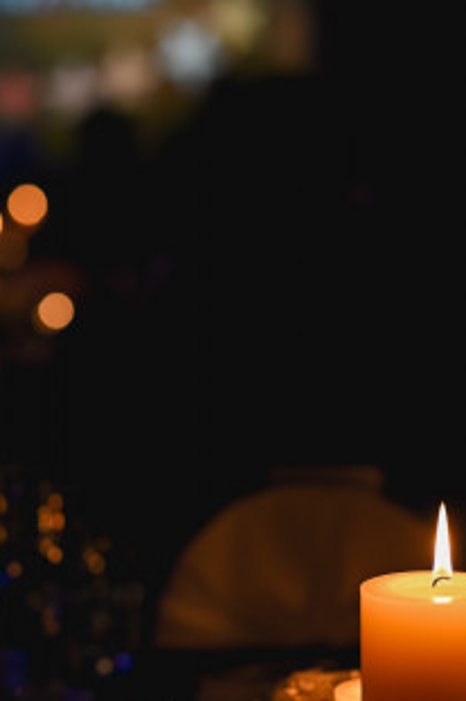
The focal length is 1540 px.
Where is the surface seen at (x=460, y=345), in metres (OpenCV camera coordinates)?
(0.39, -0.01, 2.68)

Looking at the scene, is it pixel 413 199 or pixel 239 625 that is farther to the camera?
pixel 413 199

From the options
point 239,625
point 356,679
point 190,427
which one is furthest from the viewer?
point 190,427

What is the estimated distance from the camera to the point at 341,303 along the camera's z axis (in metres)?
2.49

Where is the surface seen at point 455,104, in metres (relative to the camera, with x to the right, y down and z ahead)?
(0.80, -0.88, 5.59)

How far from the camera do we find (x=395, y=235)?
2695mm

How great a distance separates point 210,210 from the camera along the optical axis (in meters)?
2.65

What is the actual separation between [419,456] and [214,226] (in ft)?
1.69

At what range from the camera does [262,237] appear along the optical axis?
2561 mm

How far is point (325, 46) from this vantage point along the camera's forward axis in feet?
19.4

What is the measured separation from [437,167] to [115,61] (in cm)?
297

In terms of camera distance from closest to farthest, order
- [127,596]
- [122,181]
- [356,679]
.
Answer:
[356,679] → [127,596] → [122,181]

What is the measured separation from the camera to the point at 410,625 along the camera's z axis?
0.64 meters

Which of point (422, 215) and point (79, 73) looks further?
point (79, 73)

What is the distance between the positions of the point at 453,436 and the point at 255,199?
523mm

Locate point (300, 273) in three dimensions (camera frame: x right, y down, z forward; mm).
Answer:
(109, -123, 2502)

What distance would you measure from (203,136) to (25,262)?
2.00 m

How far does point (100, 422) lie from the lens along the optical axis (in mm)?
2453

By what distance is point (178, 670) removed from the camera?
49.7 inches

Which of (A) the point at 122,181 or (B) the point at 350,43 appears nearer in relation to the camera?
(A) the point at 122,181

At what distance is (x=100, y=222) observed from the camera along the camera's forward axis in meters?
3.64

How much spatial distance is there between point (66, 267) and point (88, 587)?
294 centimetres

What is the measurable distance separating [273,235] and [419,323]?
29cm
